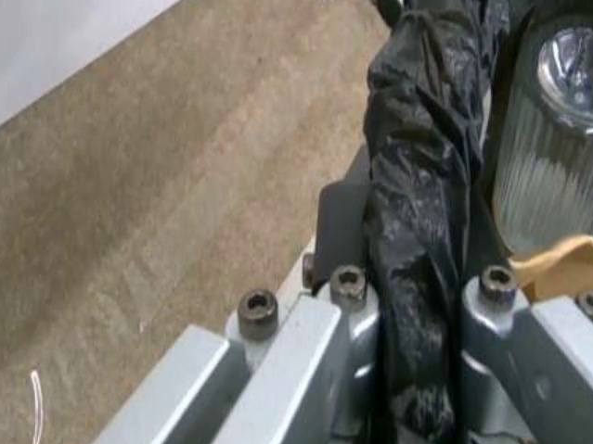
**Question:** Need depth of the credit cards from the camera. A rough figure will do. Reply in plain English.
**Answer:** I can't spot any credit cards.

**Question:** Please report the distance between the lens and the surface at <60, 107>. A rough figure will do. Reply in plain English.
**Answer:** Roughly 54 centimeters.

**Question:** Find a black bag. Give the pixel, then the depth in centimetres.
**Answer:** <416, 280>, 10 centimeters

